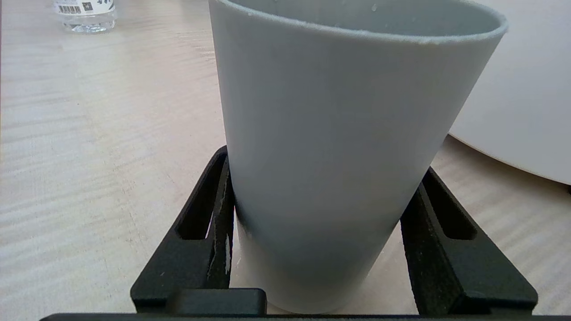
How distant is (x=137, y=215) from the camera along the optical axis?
16.8cm

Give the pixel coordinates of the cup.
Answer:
(329, 124)

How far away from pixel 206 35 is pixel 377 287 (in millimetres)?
430

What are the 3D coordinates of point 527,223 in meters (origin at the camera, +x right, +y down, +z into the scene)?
(0.149, 0.036, 0.177)

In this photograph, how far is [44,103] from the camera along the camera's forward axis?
0.860 feet

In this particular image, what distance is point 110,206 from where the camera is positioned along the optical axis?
0.172 m

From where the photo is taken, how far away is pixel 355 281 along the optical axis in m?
0.113

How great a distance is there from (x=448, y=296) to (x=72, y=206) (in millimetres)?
194

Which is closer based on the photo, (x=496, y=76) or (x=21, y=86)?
(x=496, y=76)

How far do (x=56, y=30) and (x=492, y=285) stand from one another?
566mm

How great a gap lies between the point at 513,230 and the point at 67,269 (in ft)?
0.800

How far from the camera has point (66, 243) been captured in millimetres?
151

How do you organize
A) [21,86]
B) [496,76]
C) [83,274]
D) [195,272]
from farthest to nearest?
1. [21,86]
2. [496,76]
3. [83,274]
4. [195,272]

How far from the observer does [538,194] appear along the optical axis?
0.200m

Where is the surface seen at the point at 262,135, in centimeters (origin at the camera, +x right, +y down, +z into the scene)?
(-0.6, -0.7, 7.4)

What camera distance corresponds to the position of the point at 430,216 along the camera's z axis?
8.7cm

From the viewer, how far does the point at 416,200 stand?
0.096 m

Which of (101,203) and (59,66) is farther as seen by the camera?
(59,66)
